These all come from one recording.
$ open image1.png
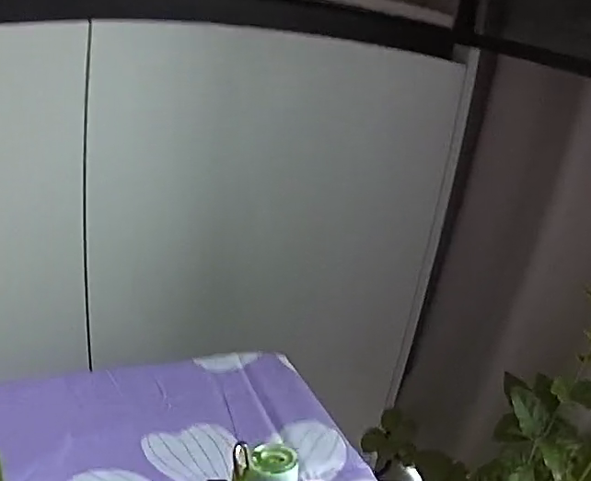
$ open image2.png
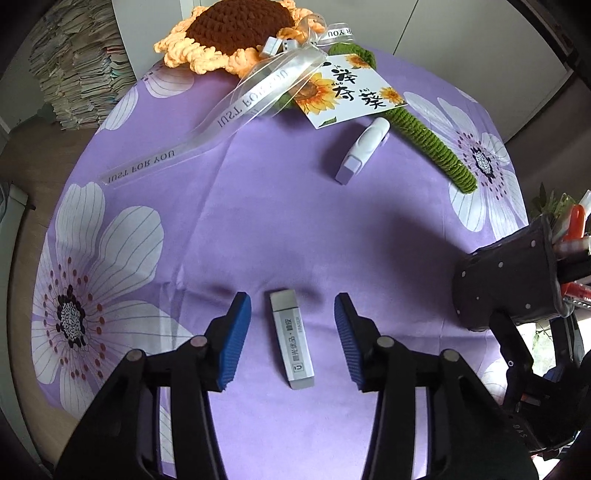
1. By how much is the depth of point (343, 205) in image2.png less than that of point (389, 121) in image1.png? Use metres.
0.611 meters.
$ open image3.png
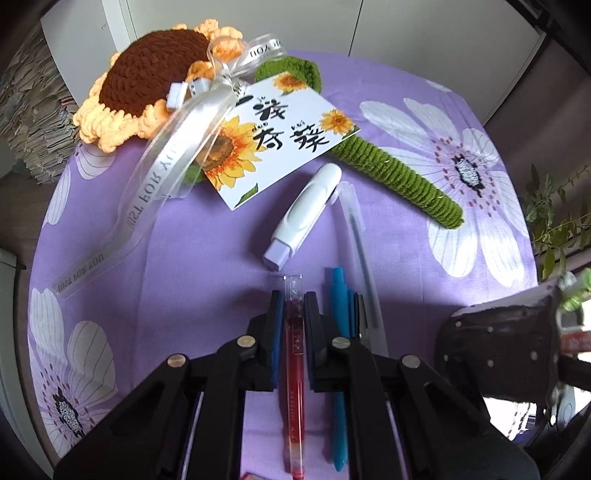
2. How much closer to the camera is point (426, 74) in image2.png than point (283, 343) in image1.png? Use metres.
0.581 meters.
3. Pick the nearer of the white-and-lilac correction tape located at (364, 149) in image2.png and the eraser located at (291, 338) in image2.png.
The eraser.
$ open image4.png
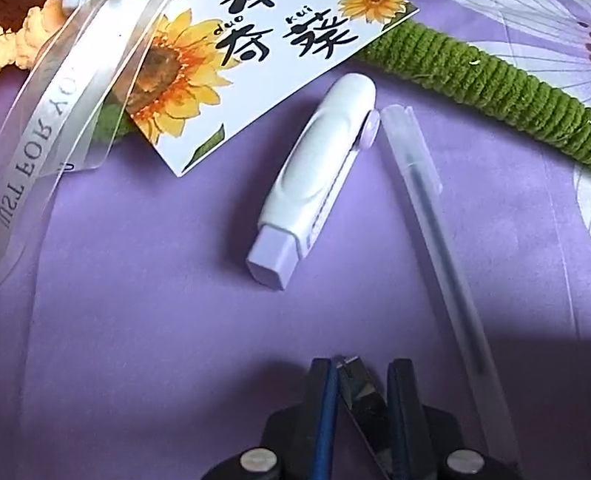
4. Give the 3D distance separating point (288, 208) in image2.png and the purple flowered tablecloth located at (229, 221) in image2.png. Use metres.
Approximately 0.042 meters.
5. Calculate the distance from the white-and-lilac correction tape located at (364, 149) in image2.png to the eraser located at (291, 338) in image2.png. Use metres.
Approximately 0.140 meters.
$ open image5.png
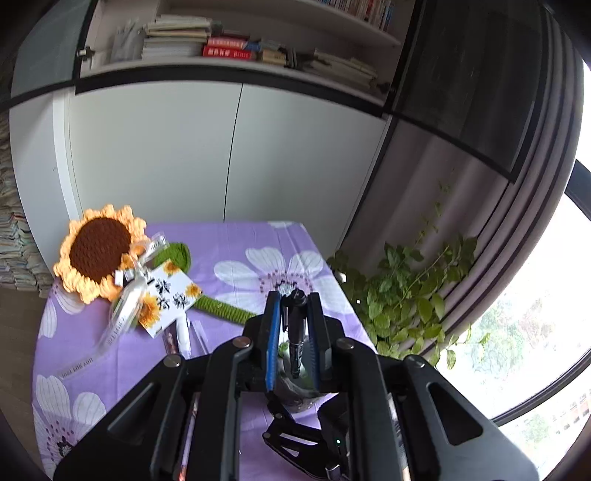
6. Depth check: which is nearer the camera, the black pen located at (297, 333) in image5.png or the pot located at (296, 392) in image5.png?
The black pen.
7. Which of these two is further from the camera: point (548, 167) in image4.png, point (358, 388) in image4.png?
Point (548, 167) in image4.png.
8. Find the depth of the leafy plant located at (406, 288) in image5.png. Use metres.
Approximately 0.569 meters.
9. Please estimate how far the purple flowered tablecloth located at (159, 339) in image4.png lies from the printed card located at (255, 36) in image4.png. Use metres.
Approximately 0.111 meters.
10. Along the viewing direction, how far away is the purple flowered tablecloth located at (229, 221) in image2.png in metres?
Approximately 0.149 meters.
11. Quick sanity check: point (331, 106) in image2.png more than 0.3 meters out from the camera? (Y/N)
N.
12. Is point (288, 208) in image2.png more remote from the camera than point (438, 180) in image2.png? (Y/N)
N.
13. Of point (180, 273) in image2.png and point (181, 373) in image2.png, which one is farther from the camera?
Point (180, 273) in image2.png.
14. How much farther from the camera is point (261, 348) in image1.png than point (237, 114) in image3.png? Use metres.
0.689 meters.
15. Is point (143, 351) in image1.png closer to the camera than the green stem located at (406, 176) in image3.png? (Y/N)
N.
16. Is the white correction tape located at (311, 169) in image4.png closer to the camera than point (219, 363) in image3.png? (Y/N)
N.
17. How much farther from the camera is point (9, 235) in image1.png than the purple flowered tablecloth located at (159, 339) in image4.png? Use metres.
0.457 meters.
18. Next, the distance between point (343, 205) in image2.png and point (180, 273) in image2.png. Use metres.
Approximately 0.124 meters.
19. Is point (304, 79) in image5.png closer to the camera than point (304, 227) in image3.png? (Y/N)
N.
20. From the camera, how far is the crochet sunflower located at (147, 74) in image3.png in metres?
Approximately 0.123 meters.
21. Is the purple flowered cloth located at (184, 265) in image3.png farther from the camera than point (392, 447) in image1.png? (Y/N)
N.
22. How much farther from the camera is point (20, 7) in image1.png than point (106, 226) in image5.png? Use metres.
0.240 meters.
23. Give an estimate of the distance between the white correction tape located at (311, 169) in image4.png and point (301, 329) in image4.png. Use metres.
Approximately 0.049 meters.
